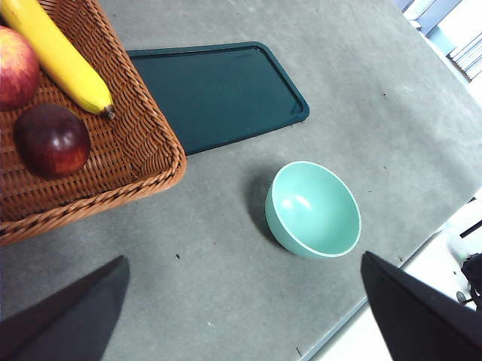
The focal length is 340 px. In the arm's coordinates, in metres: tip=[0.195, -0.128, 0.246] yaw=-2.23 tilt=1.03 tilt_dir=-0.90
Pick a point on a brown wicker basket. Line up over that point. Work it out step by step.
Brown wicker basket: at (143, 143)
Where the gripper would land: (150, 360)
Error right in the image: about -0.046 m
Error up in the image: about 0.192 m
Image right, in the arm's axes = (cos(yaw), sin(yaw)) = (cos(-2.23), sin(-2.23)) = (-0.612, -0.790)
Image up, in the arm's axes = (-sin(yaw), cos(yaw)) = (0.790, -0.612)
Move = error right * image right + error up * image up = -0.046 * (-0.612, -0.790) + 0.192 * (0.790, -0.612) = (0.180, -0.081) m
New position = tip + move = (0.195, -0.128) + (0.180, -0.081) = (0.375, -0.209) m
Length of the move = sqrt(0.180^2 + (-0.081)^2) = 0.197 m
Lined up already (within 0.02 m)? 0.197 >= 0.02, so no
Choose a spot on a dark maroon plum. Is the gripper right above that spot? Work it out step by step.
Dark maroon plum: at (50, 140)
Where the gripper would land: (150, 360)
Error right in the image: about -0.116 m
Error up in the image: about 0.145 m
Image right, in the arm's axes = (cos(yaw), sin(yaw)) = (cos(-2.23), sin(-2.23)) = (-0.612, -0.790)
Image up, in the arm's axes = (-sin(yaw), cos(yaw)) = (0.790, -0.612)
Move = error right * image right + error up * image up = -0.116 * (-0.612, -0.790) + 0.145 * (0.790, -0.612) = (0.186, 0.003) m
New position = tip + move = (0.195, -0.128) + (0.186, 0.003) = (0.381, -0.125) m
Length of the move = sqrt(0.186^2 + 0.003^2) = 0.186 m
Lined up (within 0.02 m)? 0.186 >= 0.02, so no
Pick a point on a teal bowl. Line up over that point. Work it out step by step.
Teal bowl: at (315, 210)
Where the gripper would land: (150, 360)
Error right in the image: about 0.181 m
Error up in the image: about 0.182 m
Image right, in the arm's axes = (cos(yaw), sin(yaw)) = (cos(-2.23), sin(-2.23)) = (-0.612, -0.790)
Image up, in the arm's axes = (-sin(yaw), cos(yaw)) = (0.790, -0.612)
Move = error right * image right + error up * image up = 0.181 * (-0.612, -0.790) + 0.182 * (0.790, -0.612) = (0.033, -0.254) m
New position = tip + move = (0.195, -0.128) + (0.033, -0.254) = (0.228, -0.382) m
Length of the move = sqrt(0.033^2 + (-0.254)^2) = 0.256 m
Lined up already (within 0.02 m)? 0.256 >= 0.02, so no
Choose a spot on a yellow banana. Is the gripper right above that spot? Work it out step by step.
Yellow banana: at (59, 53)
Where the gripper would land: (150, 360)
Error right in the image: about -0.141 m
Error up in the image: about 0.257 m
Image right, in the arm's axes = (cos(yaw), sin(yaw)) = (cos(-2.23), sin(-2.23)) = (-0.612, -0.790)
Image up, in the arm's axes = (-sin(yaw), cos(yaw)) = (0.790, -0.612)
Move = error right * image right + error up * image up = -0.141 * (-0.612, -0.790) + 0.257 * (0.790, -0.612) = (0.289, -0.046) m
New position = tip + move = (0.195, -0.128) + (0.289, -0.046) = (0.484, -0.174) m
Length of the move = sqrt(0.289^2 + (-0.046)^2) = 0.293 m
Lined up (within 0.02 m)? 0.293 >= 0.02, so no
